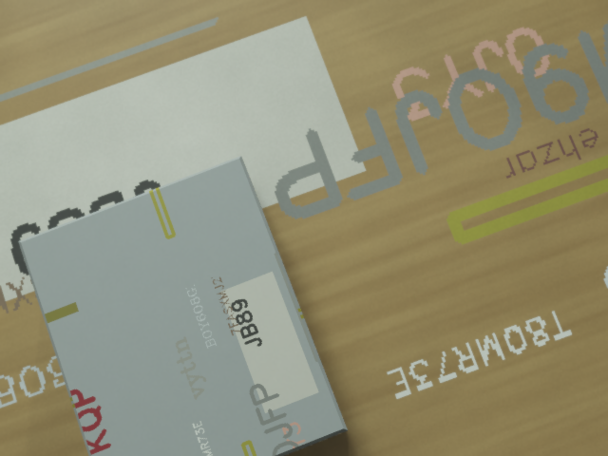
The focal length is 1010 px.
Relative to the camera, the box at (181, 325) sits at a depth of 28 centimetres.
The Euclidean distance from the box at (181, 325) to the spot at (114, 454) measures 4 centimetres.
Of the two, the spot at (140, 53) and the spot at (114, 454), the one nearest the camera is the spot at (114, 454).
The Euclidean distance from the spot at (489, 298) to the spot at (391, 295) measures 3 centimetres.
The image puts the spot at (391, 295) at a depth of 31 centimetres.
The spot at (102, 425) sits 27 centimetres from the camera.
